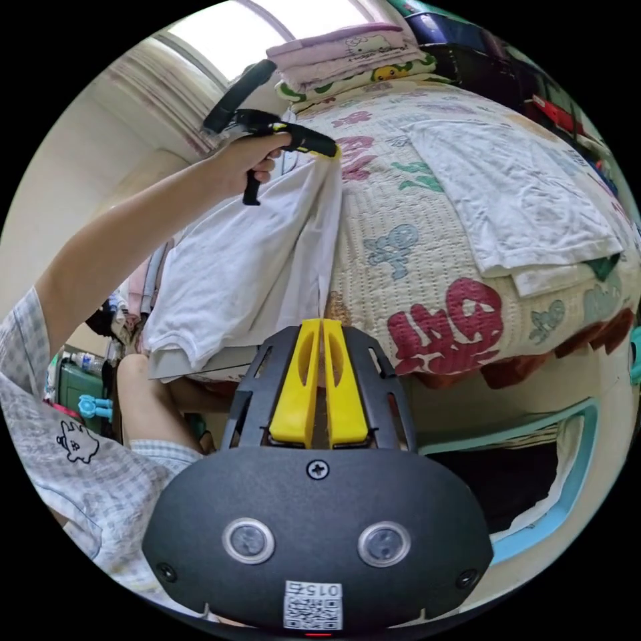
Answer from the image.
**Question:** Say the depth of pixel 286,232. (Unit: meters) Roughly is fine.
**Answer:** Around 0.28 m.

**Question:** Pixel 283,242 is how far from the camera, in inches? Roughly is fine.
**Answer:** It's about 11 in away.

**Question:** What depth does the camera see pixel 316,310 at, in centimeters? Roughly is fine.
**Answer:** 24 cm, roughly.

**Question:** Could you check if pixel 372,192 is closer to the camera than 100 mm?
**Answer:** no

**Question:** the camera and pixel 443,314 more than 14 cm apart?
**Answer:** yes

